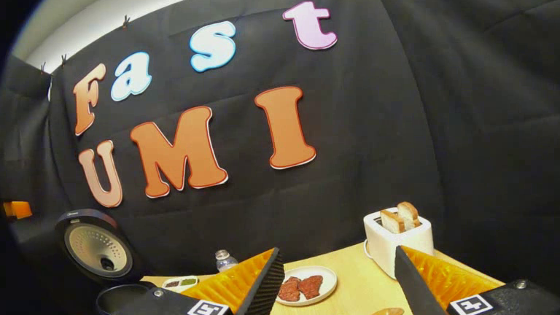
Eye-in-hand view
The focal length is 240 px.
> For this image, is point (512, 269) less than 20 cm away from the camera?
Nope.
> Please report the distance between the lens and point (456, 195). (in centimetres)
It's 68.3 cm away.
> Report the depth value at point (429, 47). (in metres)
0.670 m from the camera.
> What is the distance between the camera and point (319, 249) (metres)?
Estimated at 0.820 m.
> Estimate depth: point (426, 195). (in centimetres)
It's 78.3 cm away.
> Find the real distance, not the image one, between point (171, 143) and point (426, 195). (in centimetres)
Best guess: 100.0 cm.
